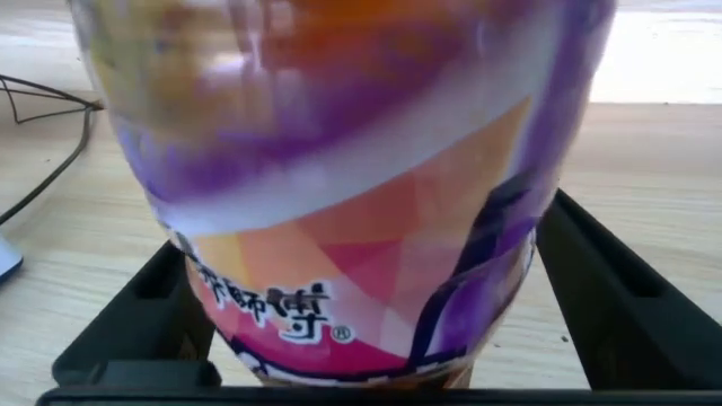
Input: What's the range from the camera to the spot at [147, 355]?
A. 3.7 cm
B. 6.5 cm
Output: B. 6.5 cm
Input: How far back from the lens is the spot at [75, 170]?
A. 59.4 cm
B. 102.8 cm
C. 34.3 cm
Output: C. 34.3 cm
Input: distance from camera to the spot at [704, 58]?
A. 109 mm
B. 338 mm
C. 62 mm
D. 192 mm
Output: B. 338 mm
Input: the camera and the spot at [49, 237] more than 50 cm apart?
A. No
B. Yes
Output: A. No
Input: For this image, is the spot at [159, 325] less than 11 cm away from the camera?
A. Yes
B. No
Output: A. Yes
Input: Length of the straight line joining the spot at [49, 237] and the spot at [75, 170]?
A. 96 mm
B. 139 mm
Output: A. 96 mm
